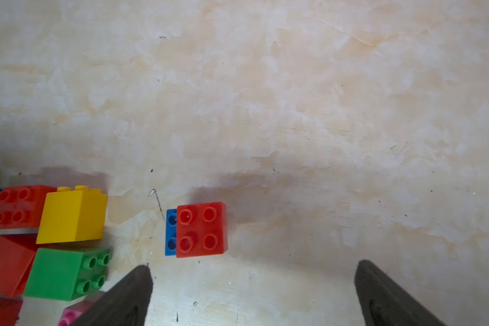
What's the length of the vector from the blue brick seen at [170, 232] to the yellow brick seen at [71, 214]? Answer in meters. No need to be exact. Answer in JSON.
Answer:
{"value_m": 0.09}
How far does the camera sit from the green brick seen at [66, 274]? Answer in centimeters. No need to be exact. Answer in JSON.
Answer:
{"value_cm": 16}
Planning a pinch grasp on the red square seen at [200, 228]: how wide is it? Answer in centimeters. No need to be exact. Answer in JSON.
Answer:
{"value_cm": 3}
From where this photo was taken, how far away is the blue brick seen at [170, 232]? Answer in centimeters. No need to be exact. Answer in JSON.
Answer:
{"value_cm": 16}
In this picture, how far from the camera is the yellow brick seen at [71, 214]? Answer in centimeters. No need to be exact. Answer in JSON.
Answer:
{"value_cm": 18}
